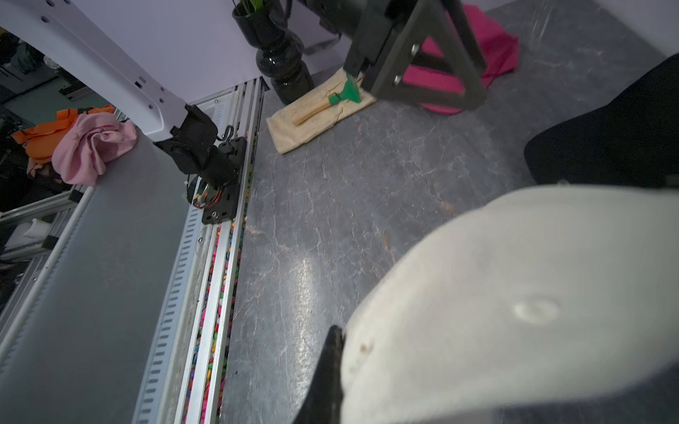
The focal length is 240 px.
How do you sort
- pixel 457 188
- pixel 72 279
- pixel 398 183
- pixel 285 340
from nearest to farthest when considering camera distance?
1. pixel 285 340
2. pixel 457 188
3. pixel 398 183
4. pixel 72 279

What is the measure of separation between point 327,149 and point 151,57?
0.541 m

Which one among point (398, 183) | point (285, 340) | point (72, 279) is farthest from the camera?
point (72, 279)

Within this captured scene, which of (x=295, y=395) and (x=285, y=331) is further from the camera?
(x=285, y=331)

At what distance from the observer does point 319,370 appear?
0.230 ft

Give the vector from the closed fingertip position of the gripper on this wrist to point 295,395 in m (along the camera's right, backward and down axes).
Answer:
(-0.057, -0.199, 0.168)

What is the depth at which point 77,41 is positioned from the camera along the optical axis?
0.851 feet

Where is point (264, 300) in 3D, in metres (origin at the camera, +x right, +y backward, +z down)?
(-0.117, -0.362, 0.134)

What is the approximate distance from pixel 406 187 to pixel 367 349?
326 millimetres

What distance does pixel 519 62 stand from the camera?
0.427 metres

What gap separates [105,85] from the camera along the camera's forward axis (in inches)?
11.57

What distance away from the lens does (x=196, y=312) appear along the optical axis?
1.286 ft

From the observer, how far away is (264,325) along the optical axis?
1.131ft

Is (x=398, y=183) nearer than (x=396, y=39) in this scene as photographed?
No

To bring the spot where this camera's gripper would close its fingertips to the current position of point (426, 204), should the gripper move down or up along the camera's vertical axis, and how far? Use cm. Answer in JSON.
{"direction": "up", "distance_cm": 5.4}

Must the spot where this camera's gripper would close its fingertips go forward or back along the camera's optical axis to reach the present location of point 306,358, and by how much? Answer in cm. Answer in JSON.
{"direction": "forward", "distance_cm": 21.4}

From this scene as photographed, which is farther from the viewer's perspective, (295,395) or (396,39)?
(295,395)

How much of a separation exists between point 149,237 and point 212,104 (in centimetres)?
37.8

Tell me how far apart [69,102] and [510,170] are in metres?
1.655

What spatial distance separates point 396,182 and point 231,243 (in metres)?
0.311

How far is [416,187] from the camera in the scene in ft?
1.228

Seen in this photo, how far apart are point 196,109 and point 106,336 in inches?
15.87

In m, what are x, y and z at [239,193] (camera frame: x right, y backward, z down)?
(-0.209, -0.488, -0.026)

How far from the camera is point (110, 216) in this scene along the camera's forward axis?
574 mm

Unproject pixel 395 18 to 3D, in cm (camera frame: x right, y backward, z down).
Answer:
(3.6, -15.6, -11.5)

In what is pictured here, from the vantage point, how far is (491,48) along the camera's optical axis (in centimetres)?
40.2

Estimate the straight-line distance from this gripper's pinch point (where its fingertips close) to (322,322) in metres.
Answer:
0.249
